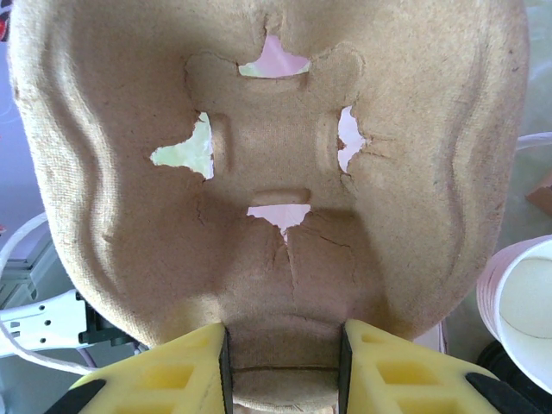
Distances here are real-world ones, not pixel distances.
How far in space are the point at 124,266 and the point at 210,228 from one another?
0.100 ft

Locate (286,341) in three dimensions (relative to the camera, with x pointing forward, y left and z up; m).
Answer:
(0.085, -0.002, -0.034)

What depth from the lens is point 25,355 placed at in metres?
0.360

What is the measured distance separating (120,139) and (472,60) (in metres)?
0.077

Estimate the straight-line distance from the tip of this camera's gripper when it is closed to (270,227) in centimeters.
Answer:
3.4

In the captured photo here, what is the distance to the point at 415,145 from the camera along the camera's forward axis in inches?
3.24

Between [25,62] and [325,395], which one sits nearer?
[25,62]

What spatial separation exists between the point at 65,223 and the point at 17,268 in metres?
0.680

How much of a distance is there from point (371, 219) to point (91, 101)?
79 mm

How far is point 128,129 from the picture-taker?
78 millimetres

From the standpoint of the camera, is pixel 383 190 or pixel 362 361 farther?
pixel 383 190

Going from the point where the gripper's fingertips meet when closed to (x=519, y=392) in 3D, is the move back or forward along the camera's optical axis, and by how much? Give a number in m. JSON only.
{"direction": "forward", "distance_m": 0.214}

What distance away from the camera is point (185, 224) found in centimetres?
10.1

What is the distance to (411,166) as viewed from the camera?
0.276ft

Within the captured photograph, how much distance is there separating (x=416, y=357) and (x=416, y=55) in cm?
6.6

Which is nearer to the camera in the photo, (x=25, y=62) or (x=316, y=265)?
(x=25, y=62)

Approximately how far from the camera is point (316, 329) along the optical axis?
0.085m

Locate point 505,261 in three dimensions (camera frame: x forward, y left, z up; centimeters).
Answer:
(20.8, -14.2, -3.4)

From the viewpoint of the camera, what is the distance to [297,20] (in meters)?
0.079

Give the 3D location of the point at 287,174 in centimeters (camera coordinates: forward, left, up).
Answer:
(11.1, -0.3, 1.1)

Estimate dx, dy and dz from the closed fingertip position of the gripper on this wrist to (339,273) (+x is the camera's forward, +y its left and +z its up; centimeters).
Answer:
(0.4, -1.6, 1.7)

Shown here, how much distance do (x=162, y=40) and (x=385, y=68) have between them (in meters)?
0.056

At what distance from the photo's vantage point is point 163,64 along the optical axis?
3.44 inches

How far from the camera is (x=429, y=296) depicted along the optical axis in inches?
3.35

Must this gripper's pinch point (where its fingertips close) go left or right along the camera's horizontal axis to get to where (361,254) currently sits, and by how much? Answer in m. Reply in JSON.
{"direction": "right", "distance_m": 0.024}
